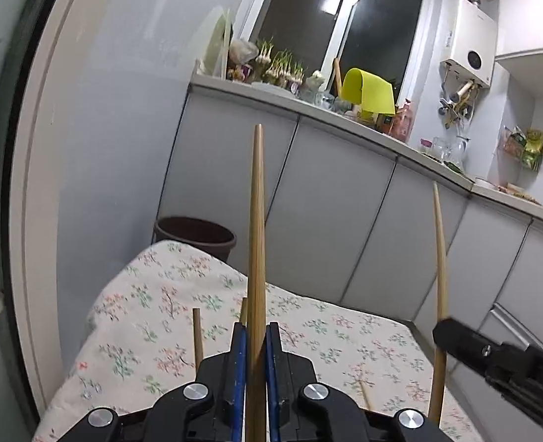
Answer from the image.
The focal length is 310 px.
distance from camera to the point at (376, 228): 1153 millimeters
the point at (70, 266) → the point at (376, 228) length: 1036 millimeters
the point at (310, 208) depth value: 1120 millimeters
3D distance between the point at (364, 265) and the point at (244, 44): 1247 millimeters
deeper object, the point at (172, 40) vs the point at (244, 44): The point at (244, 44)
distance camera to the point at (258, 390): 93 millimeters
